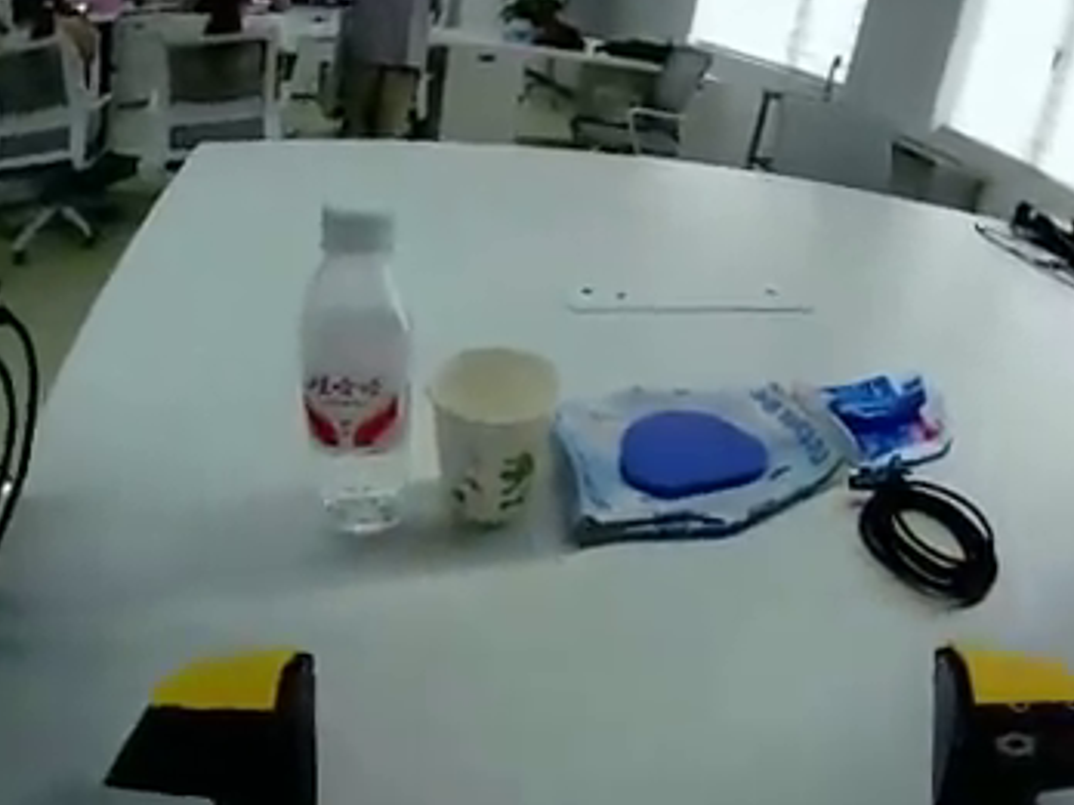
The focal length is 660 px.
farther object (the small blue packet | the white table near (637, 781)) ... small blue packet
the paper cup length (meters) ... 0.097
the paper cup physical width (meters) ... 0.057
far object the blue pouch vs the thin white strip ... thin white strip
